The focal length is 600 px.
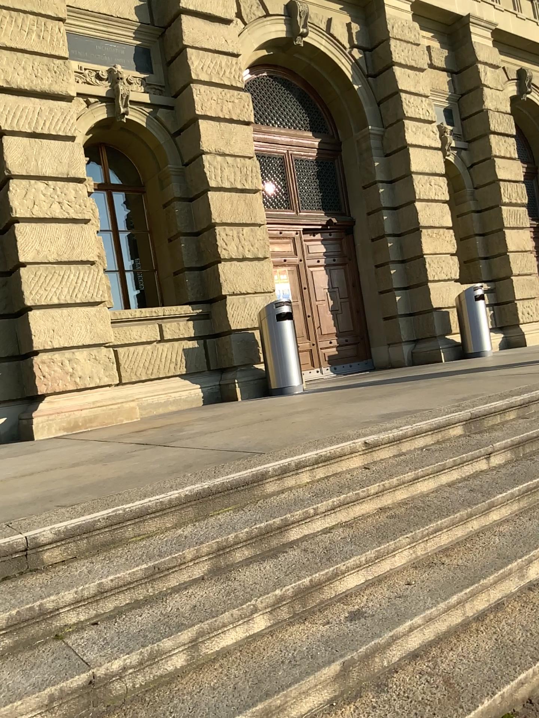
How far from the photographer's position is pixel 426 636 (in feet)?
6.80

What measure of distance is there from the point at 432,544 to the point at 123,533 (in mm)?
1273

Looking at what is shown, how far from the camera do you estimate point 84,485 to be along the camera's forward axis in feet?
9.04

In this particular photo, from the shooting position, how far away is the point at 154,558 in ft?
7.32

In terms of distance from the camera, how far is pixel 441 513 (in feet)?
8.75

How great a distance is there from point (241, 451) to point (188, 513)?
0.72 m

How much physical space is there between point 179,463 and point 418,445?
1364 millimetres

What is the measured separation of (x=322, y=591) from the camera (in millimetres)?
2219

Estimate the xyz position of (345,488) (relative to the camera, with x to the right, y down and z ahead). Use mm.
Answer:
(372, 662, 2879)

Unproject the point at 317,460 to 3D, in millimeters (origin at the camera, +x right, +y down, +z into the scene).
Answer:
(255, 566, 3100)

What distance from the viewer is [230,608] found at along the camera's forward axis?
201 cm

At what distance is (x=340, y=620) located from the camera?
205 centimetres

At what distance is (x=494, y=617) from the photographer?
218 cm

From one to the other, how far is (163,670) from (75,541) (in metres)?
0.68

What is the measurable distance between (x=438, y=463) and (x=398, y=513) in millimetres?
689

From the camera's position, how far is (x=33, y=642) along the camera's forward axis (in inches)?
72.8

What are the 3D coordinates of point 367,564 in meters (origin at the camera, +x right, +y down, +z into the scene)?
(0.39, 0.84, 2.36)
